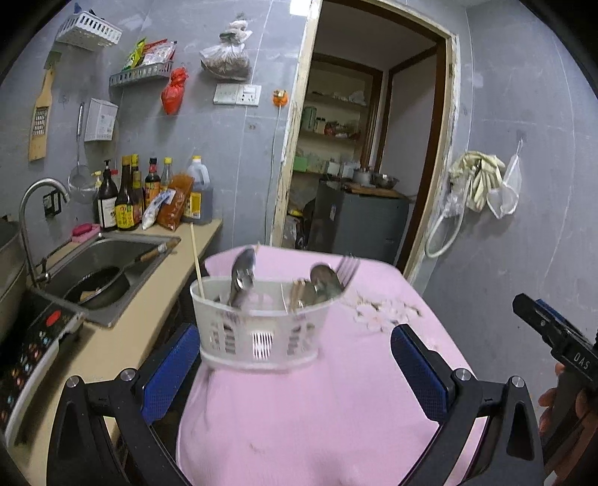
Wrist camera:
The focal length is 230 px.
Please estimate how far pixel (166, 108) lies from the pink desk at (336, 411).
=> approx 98.0 cm
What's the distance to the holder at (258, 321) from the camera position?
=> The holder at (258, 321) sits about 26.6 cm away.
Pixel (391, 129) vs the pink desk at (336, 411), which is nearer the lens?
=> The pink desk at (336, 411) is closest.
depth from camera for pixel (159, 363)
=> It's about 7.0 cm away.
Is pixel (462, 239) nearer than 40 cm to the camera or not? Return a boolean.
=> False
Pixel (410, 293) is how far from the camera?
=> About 57.7 cm.
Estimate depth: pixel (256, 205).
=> 87.9 cm or so.
